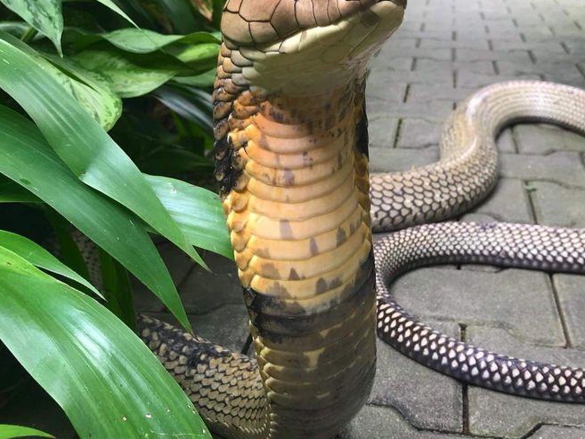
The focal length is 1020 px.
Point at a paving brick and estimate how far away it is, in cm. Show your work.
Pixel: (484, 301)
Endpoints: (394, 285), (557, 313)
Span in pixels = sqrt((557 - 394)**2 + (313 - 285)**2) = 165 px
Physical span ~ 13.8 cm
Depth = focal length * physical span / span in pixels = 1020 * 13.8 / 165 = 85.3 cm
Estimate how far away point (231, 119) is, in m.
0.57
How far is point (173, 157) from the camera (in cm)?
86.4
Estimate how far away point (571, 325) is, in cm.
81.0
